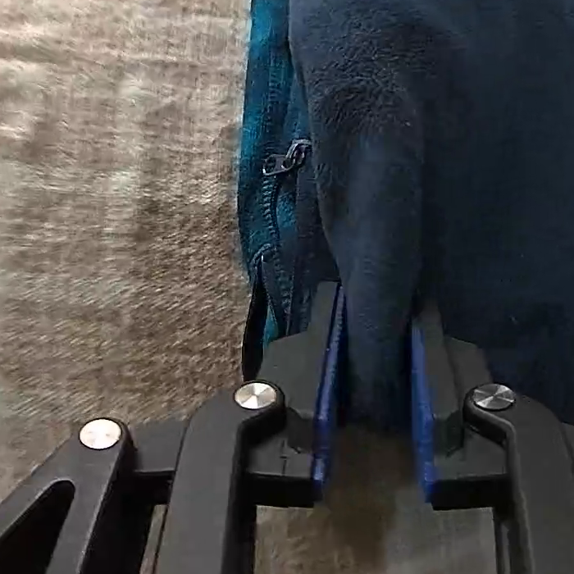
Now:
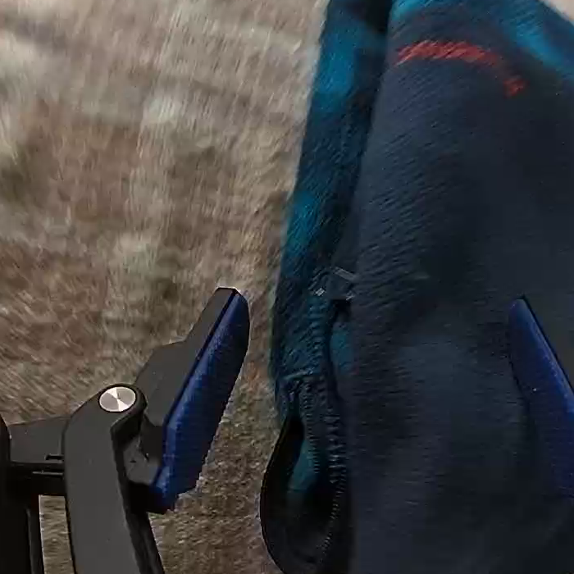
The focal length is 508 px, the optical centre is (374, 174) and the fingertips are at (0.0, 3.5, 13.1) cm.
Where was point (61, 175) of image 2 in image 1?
[64, 140]
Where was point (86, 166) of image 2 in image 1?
[81, 130]
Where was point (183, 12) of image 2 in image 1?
[137, 18]
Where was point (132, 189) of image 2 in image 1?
[117, 140]
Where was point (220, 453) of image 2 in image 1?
[207, 334]
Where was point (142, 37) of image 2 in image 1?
[110, 41]
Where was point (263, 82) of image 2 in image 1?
[207, 52]
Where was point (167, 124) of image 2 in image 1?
[137, 93]
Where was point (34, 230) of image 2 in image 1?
[50, 179]
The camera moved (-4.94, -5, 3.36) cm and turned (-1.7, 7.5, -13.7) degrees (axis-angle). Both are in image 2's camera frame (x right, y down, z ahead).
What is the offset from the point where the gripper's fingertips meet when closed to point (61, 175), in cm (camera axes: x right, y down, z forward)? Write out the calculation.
Same point in image 1: (64, 140)
Lens distortion: too large to triangulate
Depth by eye ≈ 12.3 cm
Right of the camera ≈ -8.8 cm
Down from the camera ≈ 0.0 cm
Offset = (right, down, depth) - fingertips = (-8.8, 0.0, 12.3) - (0.0, 3.5, 13.1) = (-8.8, -3.5, -0.8) cm
Between the fingers? no
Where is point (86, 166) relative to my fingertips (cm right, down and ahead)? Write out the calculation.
Same point in image 1: (81, 130)
Lens distortion: too large to triangulate
Depth by eye ≈ 12.8 cm
Right of the camera ≈ -8.2 cm
Down from the camera ≈ -0.2 cm
Offset = (right, down, depth) - fingertips = (-8.2, -0.2, 12.8) - (0.0, 3.5, 13.1) = (-8.2, -3.7, -0.3) cm
Between the fingers? no
